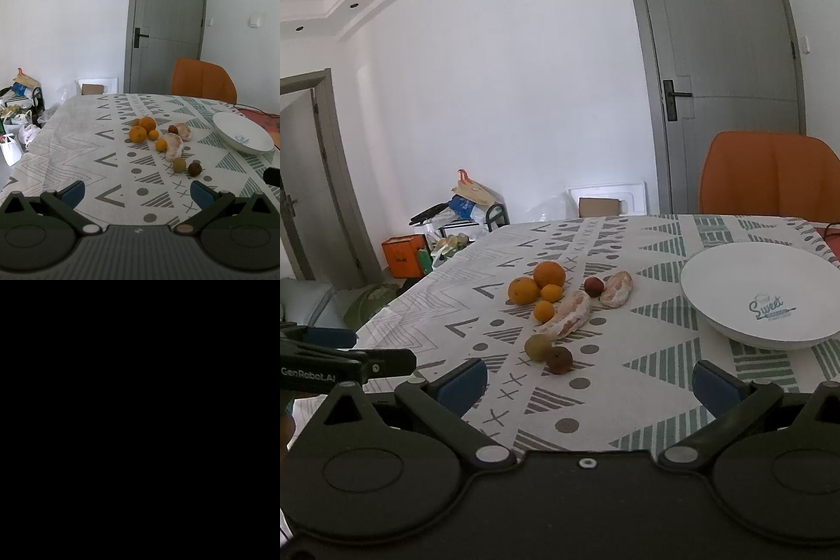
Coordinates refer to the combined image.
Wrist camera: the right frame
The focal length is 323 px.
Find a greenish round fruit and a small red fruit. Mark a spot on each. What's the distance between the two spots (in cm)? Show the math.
Greenish round fruit: at (539, 346), depth ≈ 30.6 cm
Small red fruit: at (594, 287), depth ≈ 39.6 cm
Difference in the image plane ≈ 7.9 cm
Depth difference = 39.6 − 30.6 = 9.0 cm
Total distance = √(difference in the image plane² + depth difference²) = √(7.9² + 9.0²) = 12.0 cm
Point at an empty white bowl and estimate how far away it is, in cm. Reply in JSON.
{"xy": [729, 276], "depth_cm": 36.6}
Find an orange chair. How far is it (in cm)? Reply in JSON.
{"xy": [779, 179], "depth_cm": 74.1}
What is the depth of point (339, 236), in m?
2.255
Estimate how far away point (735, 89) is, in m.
1.346
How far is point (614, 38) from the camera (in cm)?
137.0
